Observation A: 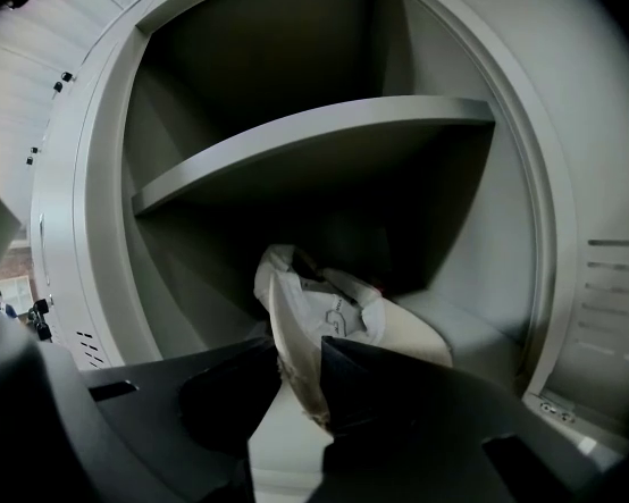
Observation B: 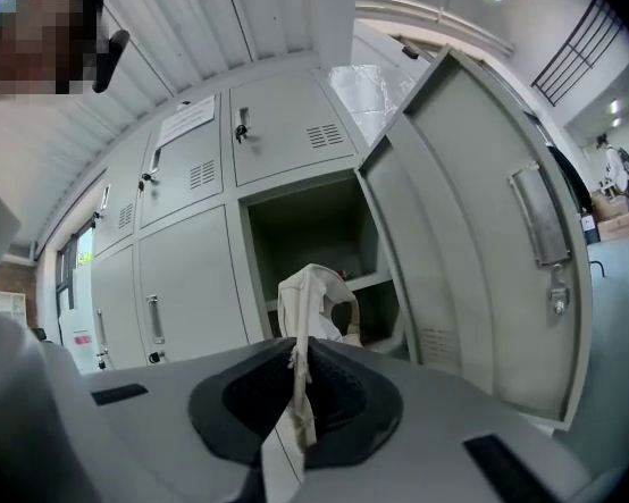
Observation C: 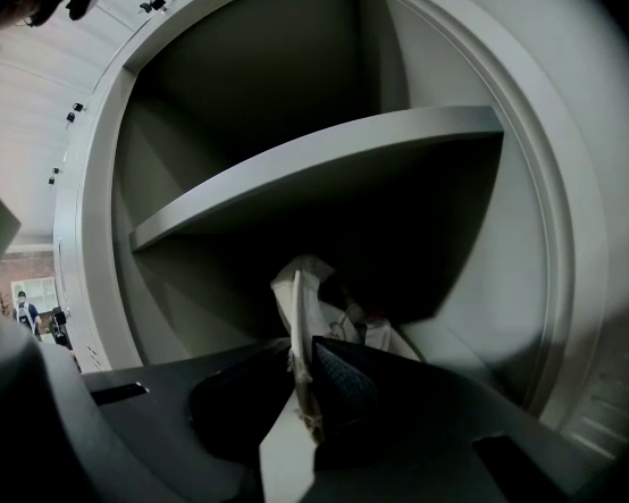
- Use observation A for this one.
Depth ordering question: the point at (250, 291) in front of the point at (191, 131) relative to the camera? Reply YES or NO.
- NO
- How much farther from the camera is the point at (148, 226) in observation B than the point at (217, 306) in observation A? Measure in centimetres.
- 10.8 cm
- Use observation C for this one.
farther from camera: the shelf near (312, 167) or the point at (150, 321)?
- The point at (150, 321)
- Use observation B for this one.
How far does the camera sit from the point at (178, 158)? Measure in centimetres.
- 34.7 cm
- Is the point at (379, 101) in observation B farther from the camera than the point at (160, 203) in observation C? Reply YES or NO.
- YES
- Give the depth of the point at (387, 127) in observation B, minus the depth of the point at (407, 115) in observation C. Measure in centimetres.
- 14.7 cm
